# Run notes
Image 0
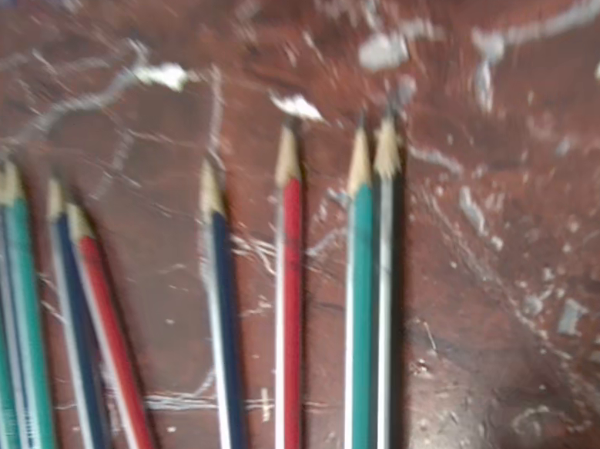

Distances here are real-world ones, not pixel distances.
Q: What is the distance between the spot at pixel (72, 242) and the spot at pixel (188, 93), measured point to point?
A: I get 6.7cm.
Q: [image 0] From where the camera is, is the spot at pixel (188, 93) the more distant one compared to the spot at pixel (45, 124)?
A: no
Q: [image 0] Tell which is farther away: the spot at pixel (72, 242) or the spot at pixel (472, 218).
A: The spot at pixel (72, 242) is more distant.
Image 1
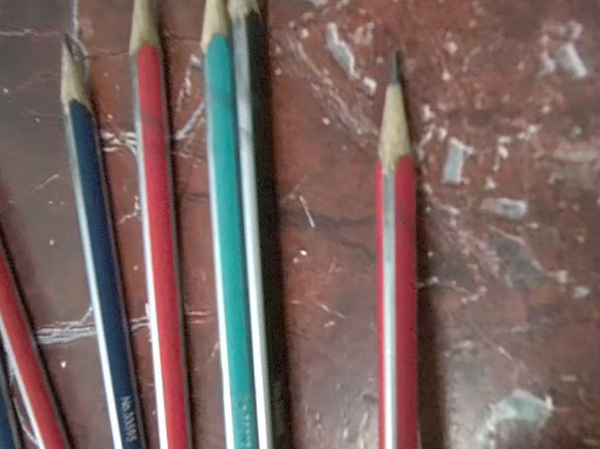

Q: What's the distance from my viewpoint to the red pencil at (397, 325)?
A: 9.1cm, roughly.
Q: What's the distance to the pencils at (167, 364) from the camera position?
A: Roughly 13.2cm.
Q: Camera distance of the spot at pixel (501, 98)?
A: Close to 8.6cm.
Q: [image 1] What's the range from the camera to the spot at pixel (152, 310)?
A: 13.4cm.
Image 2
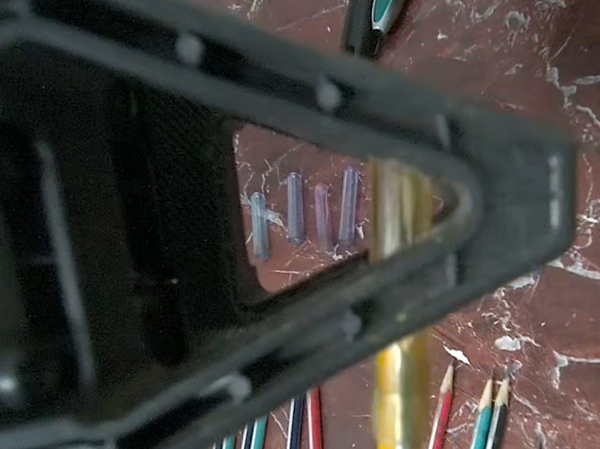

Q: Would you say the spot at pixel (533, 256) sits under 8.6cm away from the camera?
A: yes
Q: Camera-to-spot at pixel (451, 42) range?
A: Close to 32.6cm.
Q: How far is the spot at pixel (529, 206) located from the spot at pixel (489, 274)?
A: It comes to 1.0cm.
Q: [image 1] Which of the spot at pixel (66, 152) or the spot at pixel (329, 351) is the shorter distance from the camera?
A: That's the spot at pixel (329, 351).
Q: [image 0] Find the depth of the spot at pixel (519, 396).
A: It's roughly 10.8cm from the lens.
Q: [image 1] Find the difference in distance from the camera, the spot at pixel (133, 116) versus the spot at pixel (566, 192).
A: 6.4cm more distance.
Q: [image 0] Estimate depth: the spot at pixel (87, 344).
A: The camera is 19.6cm from the spot at pixel (87, 344).
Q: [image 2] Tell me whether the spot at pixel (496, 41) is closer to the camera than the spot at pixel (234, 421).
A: no
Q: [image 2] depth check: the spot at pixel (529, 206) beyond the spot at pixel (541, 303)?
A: no
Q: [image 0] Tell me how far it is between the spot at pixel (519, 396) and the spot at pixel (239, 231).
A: Approximately 9.1cm.
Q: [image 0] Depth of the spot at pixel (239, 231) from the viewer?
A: 16.0cm or so.
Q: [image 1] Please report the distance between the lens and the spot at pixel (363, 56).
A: Roughly 10.2cm from the viewpoint.
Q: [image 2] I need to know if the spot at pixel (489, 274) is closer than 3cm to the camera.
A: no
